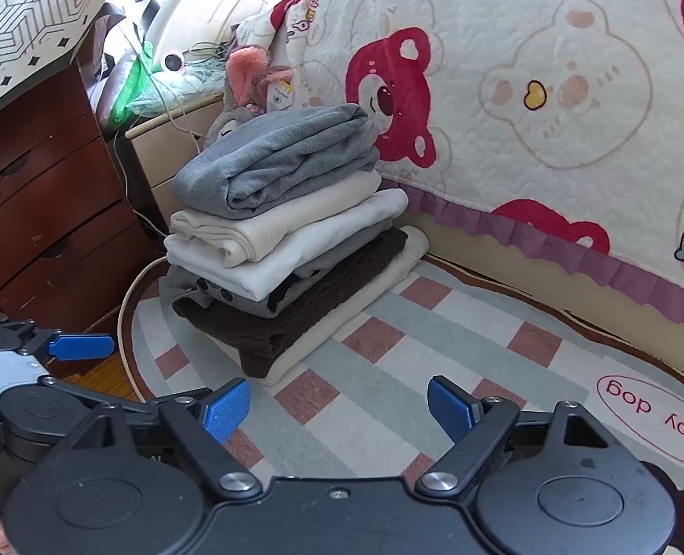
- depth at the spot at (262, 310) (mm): 428
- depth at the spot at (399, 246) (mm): 586
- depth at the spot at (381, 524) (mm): 44
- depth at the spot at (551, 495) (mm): 44
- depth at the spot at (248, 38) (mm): 657
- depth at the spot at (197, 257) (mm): 425
